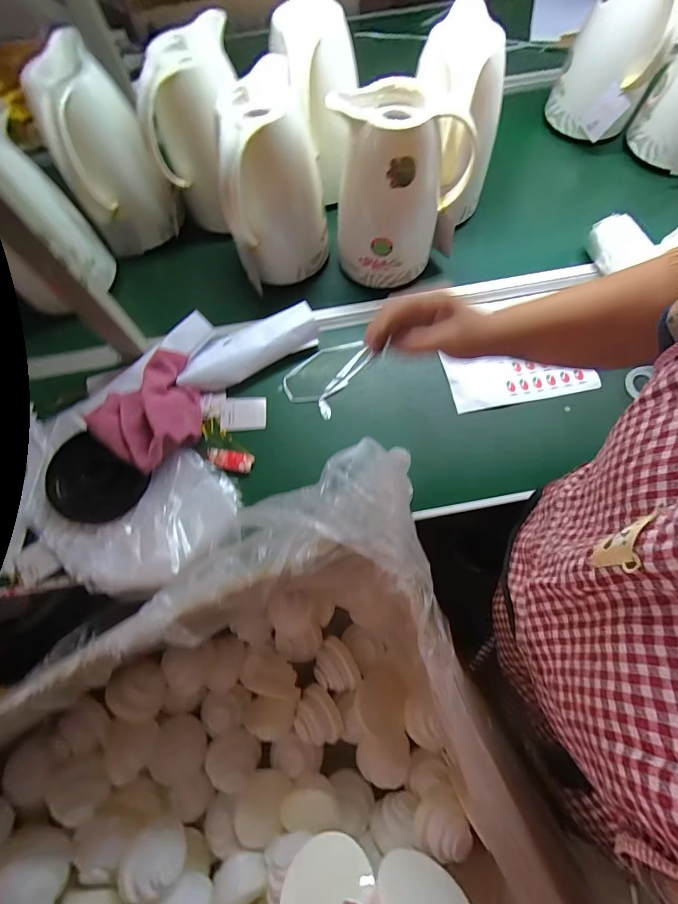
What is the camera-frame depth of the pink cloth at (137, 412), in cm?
54.1
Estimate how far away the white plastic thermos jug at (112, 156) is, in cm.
60.6
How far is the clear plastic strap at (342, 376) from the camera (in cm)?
59.8
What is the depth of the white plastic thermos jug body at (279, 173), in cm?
56.7
